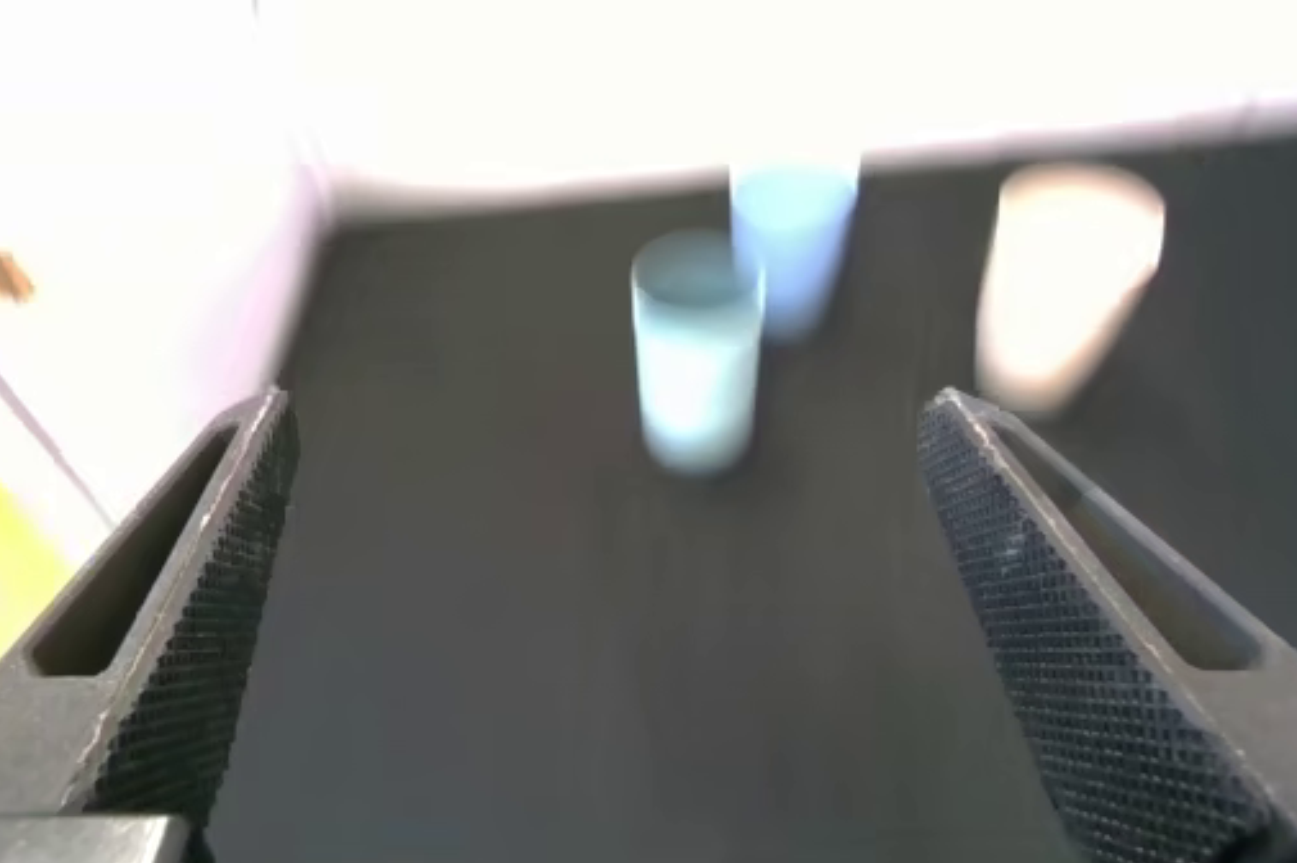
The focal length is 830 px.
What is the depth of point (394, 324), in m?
0.645
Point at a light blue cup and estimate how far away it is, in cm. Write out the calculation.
Position in the image: (789, 201)
Opposite edges: (794, 165), (794, 337)
Apparent span = 337 - 165 = 172 px
Real span ~ 11.2 cm
Depth = focal length * real span / apparent span = 830 * 11.2 / 172 = 54.0 cm
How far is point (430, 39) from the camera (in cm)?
68.2
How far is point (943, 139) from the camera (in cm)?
69.2
